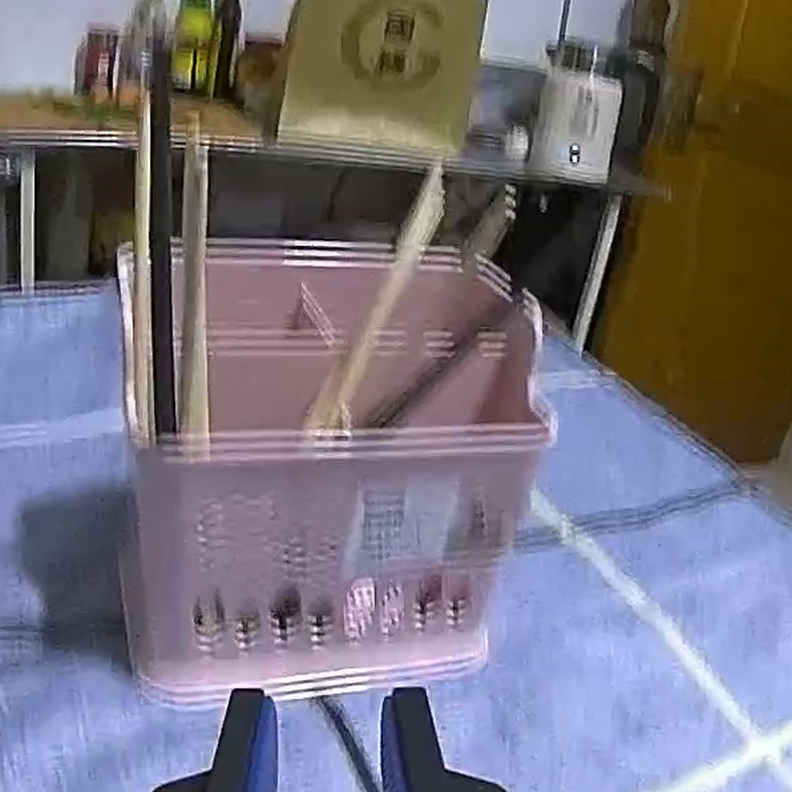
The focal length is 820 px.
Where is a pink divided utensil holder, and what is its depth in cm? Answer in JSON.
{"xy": [282, 558], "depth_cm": 27.6}
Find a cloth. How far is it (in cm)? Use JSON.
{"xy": [718, 775], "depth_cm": 29.5}
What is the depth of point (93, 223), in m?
1.397
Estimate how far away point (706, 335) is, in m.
1.715
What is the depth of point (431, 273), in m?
0.330
